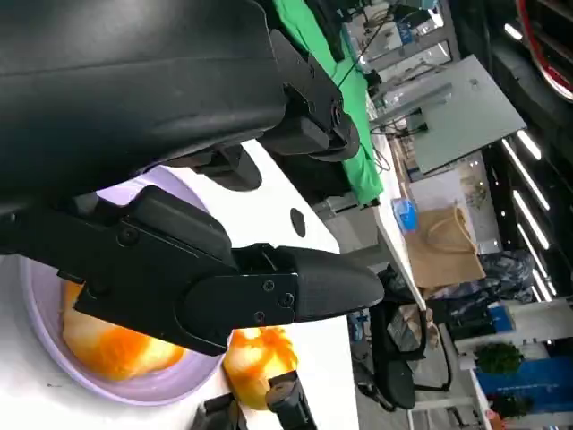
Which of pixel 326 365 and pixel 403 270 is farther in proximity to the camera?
pixel 403 270

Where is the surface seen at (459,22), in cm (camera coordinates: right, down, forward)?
(230.3, -266.0, 477.2)

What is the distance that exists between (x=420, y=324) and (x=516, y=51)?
4232 millimetres

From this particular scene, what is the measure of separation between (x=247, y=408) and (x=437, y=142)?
1213 mm

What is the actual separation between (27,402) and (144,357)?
0.212 ft

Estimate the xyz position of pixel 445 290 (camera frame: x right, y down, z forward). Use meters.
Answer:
(0.714, 0.346, 1.628)

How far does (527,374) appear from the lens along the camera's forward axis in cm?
440.2

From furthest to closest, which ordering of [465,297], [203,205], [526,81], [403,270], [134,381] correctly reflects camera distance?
1. [526,81]
2. [465,297]
3. [403,270]
4. [203,205]
5. [134,381]

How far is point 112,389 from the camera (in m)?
0.22

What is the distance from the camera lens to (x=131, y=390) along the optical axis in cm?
24.1

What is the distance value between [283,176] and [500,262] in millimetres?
1341

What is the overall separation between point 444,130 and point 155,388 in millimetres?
1324

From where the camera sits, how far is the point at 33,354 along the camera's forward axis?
21.0 cm

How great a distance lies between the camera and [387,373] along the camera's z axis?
157.5cm

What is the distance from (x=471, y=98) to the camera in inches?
50.83

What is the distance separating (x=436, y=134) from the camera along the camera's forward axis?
4.350 feet

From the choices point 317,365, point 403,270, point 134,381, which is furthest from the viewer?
point 403,270

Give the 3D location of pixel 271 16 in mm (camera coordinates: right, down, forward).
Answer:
(-38, -392, 683)

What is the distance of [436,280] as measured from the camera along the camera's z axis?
1294 mm

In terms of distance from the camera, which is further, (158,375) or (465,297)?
(465,297)

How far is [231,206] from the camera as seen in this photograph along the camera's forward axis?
0.47 m

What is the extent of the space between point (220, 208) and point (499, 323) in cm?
515.2

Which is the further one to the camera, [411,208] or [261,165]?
[411,208]
